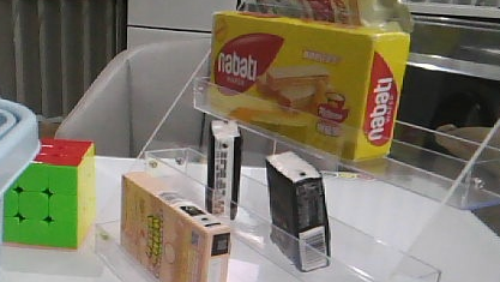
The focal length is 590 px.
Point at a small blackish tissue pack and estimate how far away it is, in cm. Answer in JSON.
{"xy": [297, 211], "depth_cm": 39.8}
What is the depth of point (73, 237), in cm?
59.7
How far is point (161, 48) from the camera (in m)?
1.072
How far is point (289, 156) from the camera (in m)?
0.424
